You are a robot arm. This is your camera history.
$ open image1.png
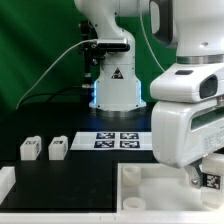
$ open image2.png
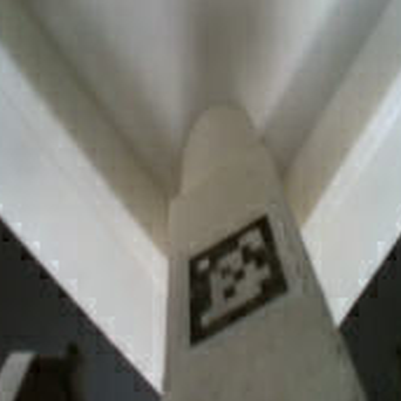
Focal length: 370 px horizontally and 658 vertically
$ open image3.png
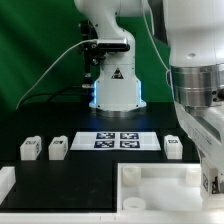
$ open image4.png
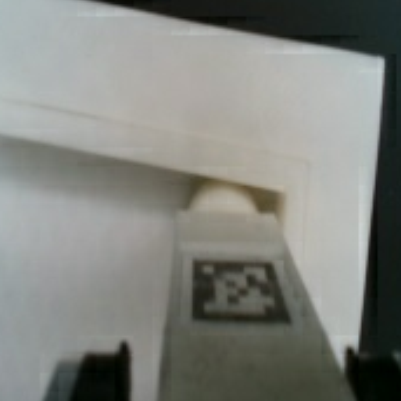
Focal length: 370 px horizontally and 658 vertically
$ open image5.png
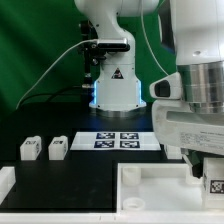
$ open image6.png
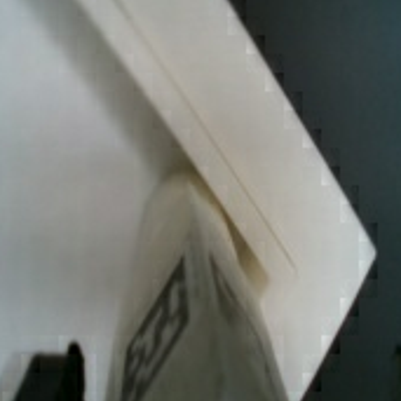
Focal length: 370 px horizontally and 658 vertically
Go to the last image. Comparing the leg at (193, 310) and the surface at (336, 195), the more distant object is the surface at (336, 195).
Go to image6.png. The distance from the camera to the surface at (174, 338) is 7.4cm.
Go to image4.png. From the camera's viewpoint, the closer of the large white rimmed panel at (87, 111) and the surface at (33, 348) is the large white rimmed panel at (87, 111).
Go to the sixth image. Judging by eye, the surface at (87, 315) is 14.2cm from the camera.
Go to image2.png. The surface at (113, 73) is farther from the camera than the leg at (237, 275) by 5.0cm.
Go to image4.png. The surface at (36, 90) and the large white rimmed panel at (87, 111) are 1.7cm apart.
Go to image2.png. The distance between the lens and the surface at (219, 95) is 13.8cm.
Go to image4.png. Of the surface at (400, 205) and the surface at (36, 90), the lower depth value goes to the surface at (36, 90).
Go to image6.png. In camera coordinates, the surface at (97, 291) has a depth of 14.1cm.
